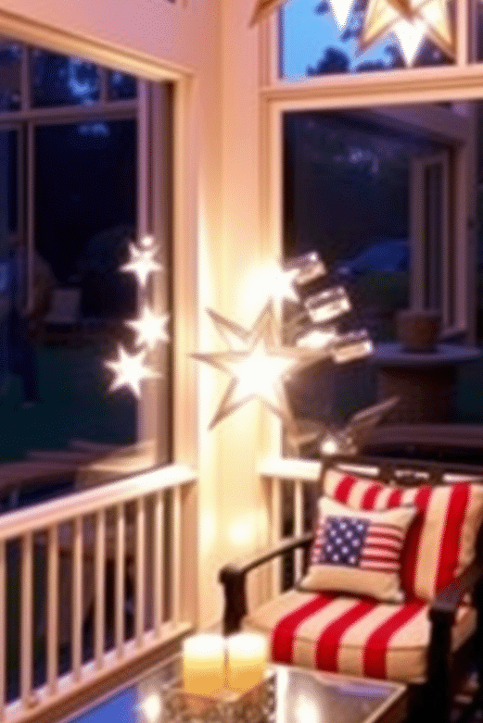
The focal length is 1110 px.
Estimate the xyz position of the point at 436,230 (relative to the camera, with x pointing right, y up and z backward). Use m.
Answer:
(0.81, 0.55, -4.57)

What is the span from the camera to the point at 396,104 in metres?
4.54

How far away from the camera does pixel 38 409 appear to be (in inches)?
172

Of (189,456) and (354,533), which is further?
(189,456)

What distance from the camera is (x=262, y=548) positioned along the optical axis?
485 centimetres

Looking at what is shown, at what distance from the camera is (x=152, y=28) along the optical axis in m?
4.44

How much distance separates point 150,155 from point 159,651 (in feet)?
6.93

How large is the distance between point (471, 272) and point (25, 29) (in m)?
1.98

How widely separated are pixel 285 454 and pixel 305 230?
3.30 ft

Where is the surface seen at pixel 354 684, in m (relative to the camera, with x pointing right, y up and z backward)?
(0.33, -0.93, -3.25)

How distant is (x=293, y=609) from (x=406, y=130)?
79.0 inches

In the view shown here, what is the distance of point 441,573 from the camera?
398cm

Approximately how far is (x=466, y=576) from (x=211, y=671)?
4.18 ft

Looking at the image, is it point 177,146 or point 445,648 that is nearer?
point 445,648

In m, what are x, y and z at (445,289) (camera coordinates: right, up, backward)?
(0.85, 0.30, -4.60)

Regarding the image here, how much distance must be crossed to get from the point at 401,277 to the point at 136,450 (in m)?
1.37

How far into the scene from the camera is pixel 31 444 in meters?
4.34

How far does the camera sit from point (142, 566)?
473cm

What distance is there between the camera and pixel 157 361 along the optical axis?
16.1ft

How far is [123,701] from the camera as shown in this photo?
3.16 m
